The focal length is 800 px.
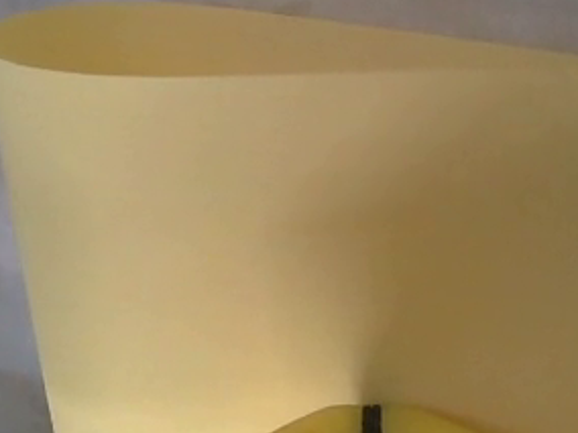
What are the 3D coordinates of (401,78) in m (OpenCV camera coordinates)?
(0.011, -0.014, 0.080)

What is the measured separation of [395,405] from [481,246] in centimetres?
2.3

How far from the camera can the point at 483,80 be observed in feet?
0.245

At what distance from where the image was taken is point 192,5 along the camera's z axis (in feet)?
0.350

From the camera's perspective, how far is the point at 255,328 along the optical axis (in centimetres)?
10.2

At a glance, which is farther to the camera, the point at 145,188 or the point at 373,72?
the point at 145,188

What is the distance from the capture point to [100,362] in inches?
4.78

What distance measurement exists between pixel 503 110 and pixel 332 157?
21mm

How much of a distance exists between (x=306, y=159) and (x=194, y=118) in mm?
17

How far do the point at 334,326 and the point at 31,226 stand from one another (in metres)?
0.053

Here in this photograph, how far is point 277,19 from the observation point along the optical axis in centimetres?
9.5

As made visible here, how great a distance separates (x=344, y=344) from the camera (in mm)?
94

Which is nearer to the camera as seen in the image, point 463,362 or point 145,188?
point 463,362

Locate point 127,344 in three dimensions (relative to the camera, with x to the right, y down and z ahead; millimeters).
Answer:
(-22, 18, 116)

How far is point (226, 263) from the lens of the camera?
10.1 centimetres

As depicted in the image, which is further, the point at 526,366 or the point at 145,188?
the point at 145,188

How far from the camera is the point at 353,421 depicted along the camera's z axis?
8.7cm

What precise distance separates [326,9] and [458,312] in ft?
0.122

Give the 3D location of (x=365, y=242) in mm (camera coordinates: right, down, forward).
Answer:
(9, 3, 88)

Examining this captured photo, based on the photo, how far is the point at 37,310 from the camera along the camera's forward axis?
0.129 metres
